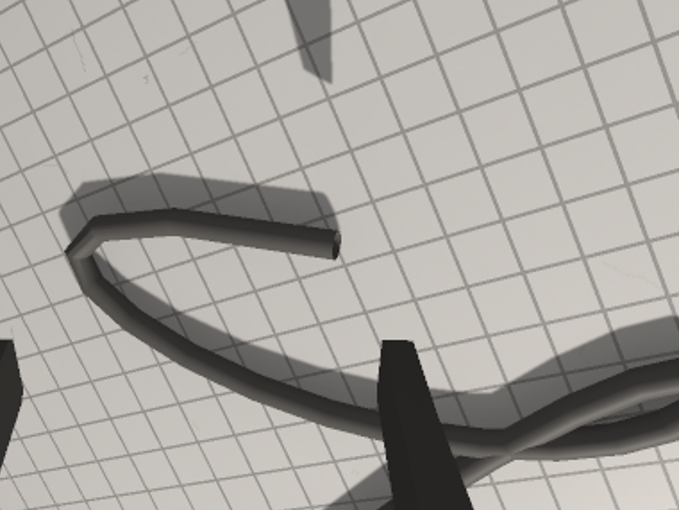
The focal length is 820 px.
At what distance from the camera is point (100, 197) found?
0.597 feet

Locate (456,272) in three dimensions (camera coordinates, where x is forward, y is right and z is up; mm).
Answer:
(164, 23, -3)

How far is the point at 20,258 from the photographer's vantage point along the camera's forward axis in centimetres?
19.6

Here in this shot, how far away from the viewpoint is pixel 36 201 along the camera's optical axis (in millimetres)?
188

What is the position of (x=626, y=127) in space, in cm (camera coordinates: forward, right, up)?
(14.5, 4.8, 2.2)

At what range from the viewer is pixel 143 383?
0.656 ft

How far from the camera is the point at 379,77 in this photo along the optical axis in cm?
15.3

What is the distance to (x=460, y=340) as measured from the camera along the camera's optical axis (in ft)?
0.558

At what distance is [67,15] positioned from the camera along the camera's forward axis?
16.6 centimetres

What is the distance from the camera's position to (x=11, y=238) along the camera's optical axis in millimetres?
194

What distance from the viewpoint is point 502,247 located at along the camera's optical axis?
6.29 inches
